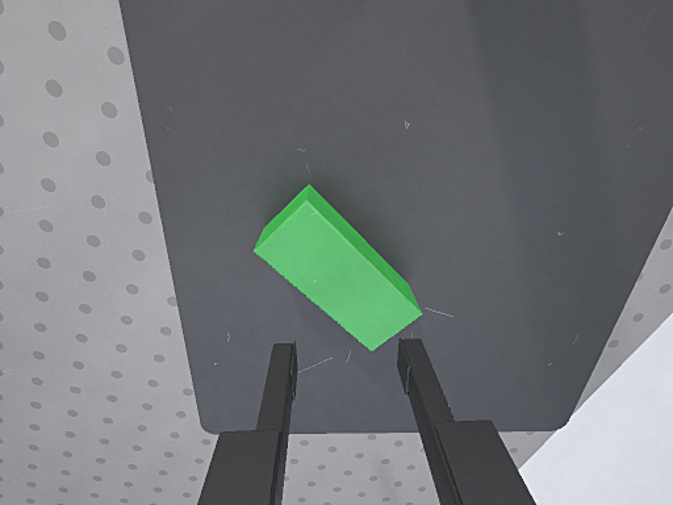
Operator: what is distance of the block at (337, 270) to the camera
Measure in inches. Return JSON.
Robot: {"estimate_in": 8}
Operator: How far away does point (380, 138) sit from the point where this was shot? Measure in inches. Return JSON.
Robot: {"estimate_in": 9}
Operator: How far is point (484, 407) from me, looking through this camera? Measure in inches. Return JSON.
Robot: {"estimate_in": 13}
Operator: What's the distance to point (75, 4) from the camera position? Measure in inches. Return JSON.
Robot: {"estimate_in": 7}
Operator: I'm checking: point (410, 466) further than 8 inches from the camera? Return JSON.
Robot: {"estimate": true}
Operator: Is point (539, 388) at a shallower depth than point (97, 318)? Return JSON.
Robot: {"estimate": false}
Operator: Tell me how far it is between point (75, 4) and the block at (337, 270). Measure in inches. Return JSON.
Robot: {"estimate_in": 8}
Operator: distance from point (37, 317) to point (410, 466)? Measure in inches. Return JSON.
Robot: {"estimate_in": 15}
